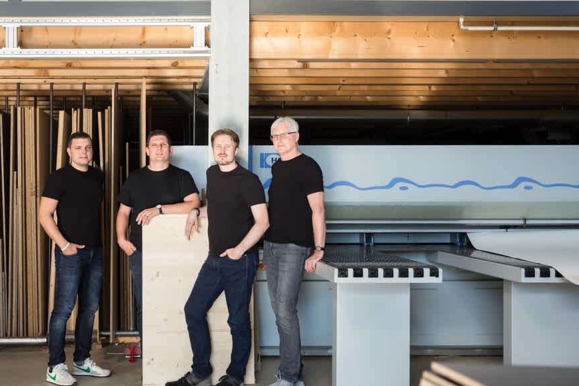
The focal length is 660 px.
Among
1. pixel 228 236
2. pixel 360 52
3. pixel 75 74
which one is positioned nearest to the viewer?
pixel 228 236

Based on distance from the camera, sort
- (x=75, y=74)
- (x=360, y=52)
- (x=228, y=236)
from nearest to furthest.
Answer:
(x=228, y=236) → (x=360, y=52) → (x=75, y=74)

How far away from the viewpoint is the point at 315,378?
3.97m

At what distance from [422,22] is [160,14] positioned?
1603mm

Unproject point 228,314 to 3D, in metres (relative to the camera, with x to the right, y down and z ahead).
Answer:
(-0.35, 0.69, 3.77)

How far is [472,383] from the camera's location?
4.85 ft

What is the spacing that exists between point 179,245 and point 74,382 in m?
0.98

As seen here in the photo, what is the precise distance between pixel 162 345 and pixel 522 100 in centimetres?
396

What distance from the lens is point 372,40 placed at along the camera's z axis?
4.21 metres

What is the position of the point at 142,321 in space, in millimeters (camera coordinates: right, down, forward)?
(-827, 728, 3752)

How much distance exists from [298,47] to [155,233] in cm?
149

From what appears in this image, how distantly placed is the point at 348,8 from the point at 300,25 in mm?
409

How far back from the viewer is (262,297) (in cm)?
452

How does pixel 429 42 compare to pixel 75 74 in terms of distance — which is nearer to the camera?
pixel 429 42

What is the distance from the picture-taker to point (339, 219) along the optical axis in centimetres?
445

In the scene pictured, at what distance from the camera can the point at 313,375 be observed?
13.3 ft

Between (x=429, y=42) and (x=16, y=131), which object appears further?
(x=16, y=131)

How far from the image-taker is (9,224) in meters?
5.00

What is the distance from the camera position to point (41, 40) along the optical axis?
13.9ft

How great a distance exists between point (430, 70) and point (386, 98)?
1.05 m

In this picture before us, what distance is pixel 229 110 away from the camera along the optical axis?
154 inches

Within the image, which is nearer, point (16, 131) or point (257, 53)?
point (257, 53)

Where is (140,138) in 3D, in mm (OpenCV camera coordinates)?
(-1084, -401, 4865)
